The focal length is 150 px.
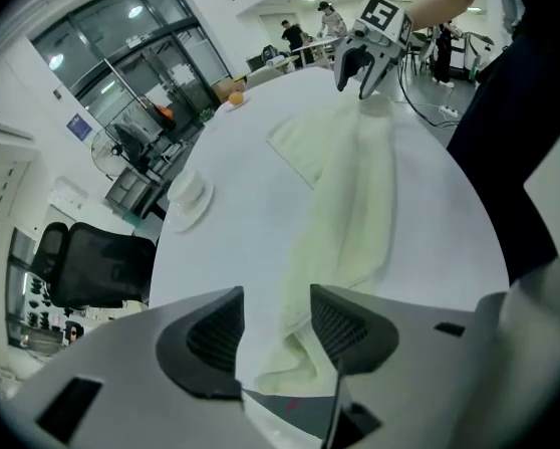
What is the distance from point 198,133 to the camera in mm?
2937

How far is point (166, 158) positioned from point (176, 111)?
1143mm

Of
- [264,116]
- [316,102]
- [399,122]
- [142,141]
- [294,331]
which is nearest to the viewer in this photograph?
[294,331]

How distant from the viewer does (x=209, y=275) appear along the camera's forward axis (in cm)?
22.9

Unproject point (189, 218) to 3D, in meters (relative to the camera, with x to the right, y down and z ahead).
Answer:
(-0.203, -0.012, 0.307)

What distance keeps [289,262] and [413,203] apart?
0.190 m

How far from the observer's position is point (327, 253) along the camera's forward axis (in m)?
0.180

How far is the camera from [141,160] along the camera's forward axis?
2.000 meters

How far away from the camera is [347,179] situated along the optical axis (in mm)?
210

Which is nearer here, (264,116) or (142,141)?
(264,116)

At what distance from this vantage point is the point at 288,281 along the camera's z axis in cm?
18.6

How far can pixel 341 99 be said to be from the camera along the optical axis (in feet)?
1.088

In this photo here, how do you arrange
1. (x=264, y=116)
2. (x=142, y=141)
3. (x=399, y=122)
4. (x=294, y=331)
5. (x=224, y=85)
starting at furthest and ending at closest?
1. (x=224, y=85)
2. (x=142, y=141)
3. (x=264, y=116)
4. (x=399, y=122)
5. (x=294, y=331)

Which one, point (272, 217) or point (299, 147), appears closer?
point (272, 217)

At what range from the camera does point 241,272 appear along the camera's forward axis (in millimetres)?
214

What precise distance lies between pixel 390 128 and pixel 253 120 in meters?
0.408

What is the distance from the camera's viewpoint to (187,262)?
258 mm

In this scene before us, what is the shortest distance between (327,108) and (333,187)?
11.15 inches

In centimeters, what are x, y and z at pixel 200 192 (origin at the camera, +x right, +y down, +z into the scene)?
(-18.7, -7.4, 32.3)

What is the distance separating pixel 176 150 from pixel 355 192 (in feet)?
11.734

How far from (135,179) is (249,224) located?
10.898ft

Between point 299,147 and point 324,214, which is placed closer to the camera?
point 324,214

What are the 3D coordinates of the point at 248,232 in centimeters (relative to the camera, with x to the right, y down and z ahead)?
(-5.1, 1.3, 24.1)
